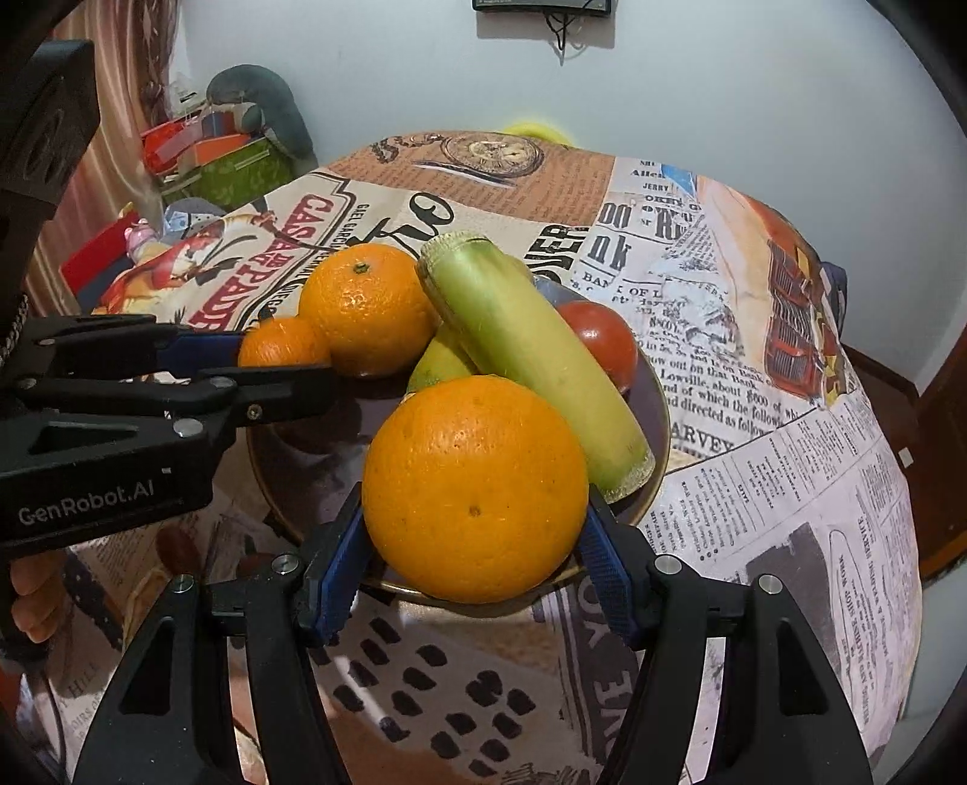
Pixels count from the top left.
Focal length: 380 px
Direction in the image for moving the orange at x=475, y=475 to the green box at x=253, y=170? Answer up or down. Answer: up
Which way must the plate at x=307, y=464 move to reach the red tomato at x=602, y=331, left or right? Answer: right
Consider the plate at x=307, y=464. Is the orange at x=475, y=475 to its right or its left in the image? Answer: right
In the frame, is the red tomato at x=602, y=331 to the right or to the left of the green box at x=253, y=170? Answer: right
To get the plate at x=307, y=464 onto the red tomato at x=602, y=331, is the required image direction down or up? Answer: up
If the gripper fingers can only open to 0.04 m, is the orange at x=475, y=475 narrow enough to fit between them? True or false? Answer: False.
With the plate at x=307, y=464 as the destination, does the green box at x=253, y=170 travel closer to the camera or farther from the camera? Answer: closer
From the camera's point of view, does the green box at x=253, y=170 need to move closer or farther to get to the red tomato at x=602, y=331? Answer: closer
